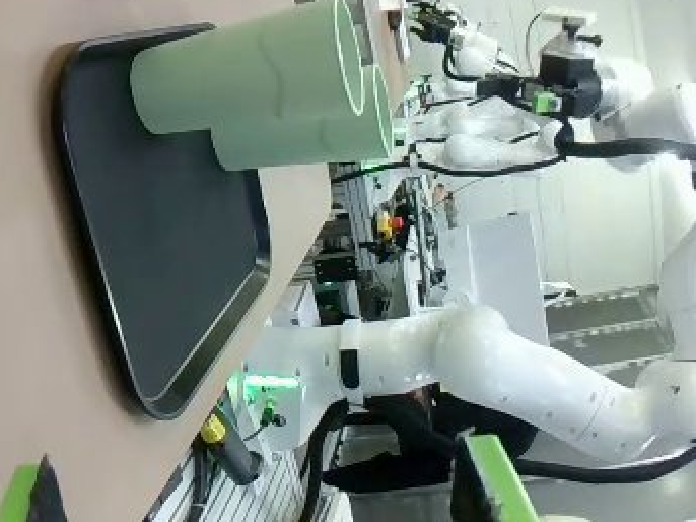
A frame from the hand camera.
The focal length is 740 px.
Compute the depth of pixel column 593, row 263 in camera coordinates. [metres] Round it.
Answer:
5.70
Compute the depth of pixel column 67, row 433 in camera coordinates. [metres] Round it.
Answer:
0.39
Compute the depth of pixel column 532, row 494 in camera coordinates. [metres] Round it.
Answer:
3.97
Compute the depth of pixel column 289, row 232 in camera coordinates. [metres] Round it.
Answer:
0.88
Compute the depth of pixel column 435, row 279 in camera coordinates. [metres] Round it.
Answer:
2.91
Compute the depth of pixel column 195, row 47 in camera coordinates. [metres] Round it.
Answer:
0.49
